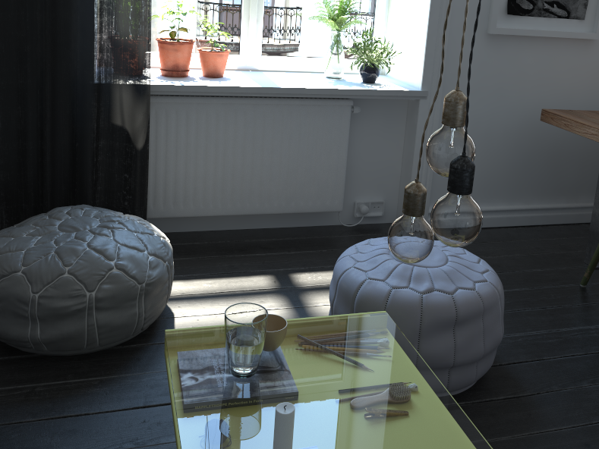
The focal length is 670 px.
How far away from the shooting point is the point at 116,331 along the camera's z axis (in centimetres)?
232

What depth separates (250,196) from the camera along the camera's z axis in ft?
11.0

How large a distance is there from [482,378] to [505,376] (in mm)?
87

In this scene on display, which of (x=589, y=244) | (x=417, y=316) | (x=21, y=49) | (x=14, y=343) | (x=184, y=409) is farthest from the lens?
(x=184, y=409)

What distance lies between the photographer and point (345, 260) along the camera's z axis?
236 cm

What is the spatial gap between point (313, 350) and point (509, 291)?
7757 mm

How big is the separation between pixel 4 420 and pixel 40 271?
1.43ft

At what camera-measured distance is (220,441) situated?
1093 cm

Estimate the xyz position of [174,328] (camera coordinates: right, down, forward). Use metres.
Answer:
(-0.45, 0.37, 2.56)

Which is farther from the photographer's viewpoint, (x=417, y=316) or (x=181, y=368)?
(x=181, y=368)

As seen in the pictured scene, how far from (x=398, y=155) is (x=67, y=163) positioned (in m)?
1.67

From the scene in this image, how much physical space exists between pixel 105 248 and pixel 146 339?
0.38m

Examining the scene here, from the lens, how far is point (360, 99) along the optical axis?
11.1 ft

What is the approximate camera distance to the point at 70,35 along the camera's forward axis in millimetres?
2716

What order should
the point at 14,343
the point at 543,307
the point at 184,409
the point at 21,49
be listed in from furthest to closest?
the point at 184,409 > the point at 543,307 > the point at 21,49 > the point at 14,343

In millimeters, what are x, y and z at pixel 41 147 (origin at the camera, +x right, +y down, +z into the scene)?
(-1081, -325, 2832)

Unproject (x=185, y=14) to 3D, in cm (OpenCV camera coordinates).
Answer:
(-56, -102, 318)

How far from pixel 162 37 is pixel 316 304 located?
1.50 meters

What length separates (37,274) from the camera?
2.21 meters

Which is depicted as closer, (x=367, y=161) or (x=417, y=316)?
(x=417, y=316)

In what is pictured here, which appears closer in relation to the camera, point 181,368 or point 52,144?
point 52,144

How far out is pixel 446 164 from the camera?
973 millimetres

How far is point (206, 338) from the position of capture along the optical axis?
1121cm
